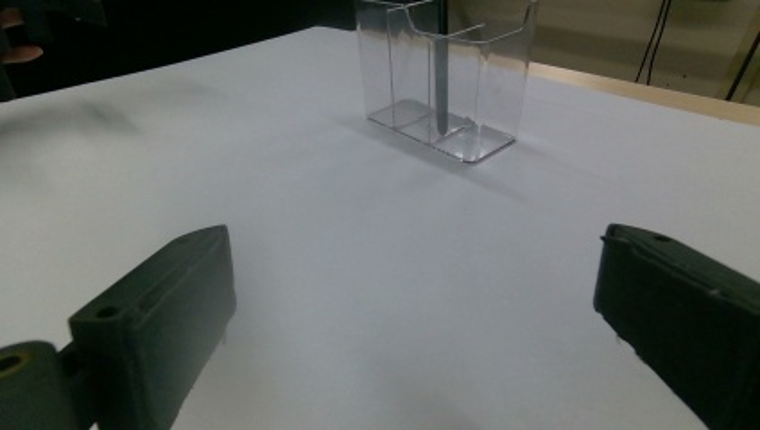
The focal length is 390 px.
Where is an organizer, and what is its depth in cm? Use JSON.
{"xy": [445, 63], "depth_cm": 25.4}
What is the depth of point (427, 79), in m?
0.273
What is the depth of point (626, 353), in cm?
15.7
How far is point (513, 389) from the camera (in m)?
0.149
